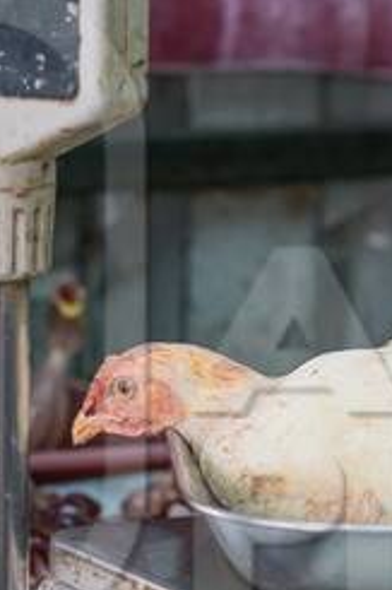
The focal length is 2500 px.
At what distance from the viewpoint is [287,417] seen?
2655 mm

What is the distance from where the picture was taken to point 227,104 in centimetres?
540

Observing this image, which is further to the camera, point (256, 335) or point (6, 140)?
point (256, 335)

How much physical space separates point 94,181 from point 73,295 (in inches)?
19.9

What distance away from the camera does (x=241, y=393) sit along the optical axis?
2.76 metres

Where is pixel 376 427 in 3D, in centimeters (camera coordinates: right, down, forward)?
(19, 14, 262)

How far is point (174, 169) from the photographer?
531cm

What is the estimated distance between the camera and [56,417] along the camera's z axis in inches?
174

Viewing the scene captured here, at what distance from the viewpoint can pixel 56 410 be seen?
444cm

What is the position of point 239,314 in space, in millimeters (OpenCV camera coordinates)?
(86, 38, 4992)

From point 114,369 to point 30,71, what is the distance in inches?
16.7

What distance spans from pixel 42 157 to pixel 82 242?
8.75 ft

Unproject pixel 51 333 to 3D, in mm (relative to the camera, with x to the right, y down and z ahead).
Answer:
(-270, 72, 4690)

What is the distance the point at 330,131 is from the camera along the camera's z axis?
5448 millimetres

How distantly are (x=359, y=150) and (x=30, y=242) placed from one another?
291cm

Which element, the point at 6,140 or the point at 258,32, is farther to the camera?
the point at 258,32

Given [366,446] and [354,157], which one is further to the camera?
[354,157]

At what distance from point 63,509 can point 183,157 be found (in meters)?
1.39

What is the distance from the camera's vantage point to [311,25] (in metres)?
5.18

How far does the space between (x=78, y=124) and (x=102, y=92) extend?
0.18 ft

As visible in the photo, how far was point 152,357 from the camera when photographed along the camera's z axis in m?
2.79
